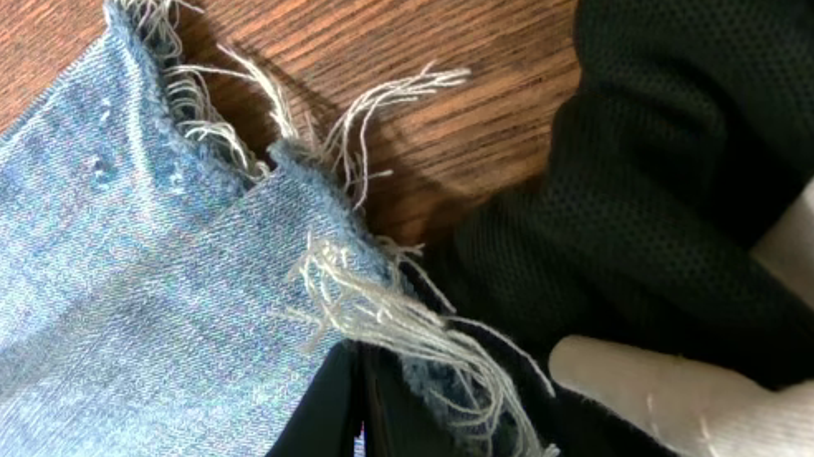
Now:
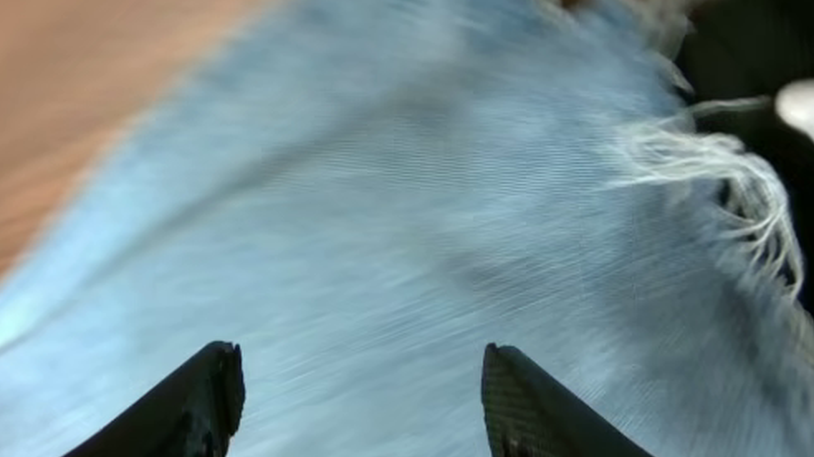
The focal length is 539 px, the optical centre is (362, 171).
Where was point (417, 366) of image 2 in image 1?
out of view
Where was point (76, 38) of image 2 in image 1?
out of view
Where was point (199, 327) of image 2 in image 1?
out of view
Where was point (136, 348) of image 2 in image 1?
out of view
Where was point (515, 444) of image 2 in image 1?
on the gripper
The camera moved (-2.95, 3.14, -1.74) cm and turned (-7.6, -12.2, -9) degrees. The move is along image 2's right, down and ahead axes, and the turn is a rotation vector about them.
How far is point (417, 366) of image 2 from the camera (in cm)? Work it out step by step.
Same point in image 1: out of view, so can't triangulate
Estimated depth ≈ 15.8 cm
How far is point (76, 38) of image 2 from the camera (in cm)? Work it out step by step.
Same point in image 1: out of view, so can't triangulate
Estimated depth ≈ 21.2 cm
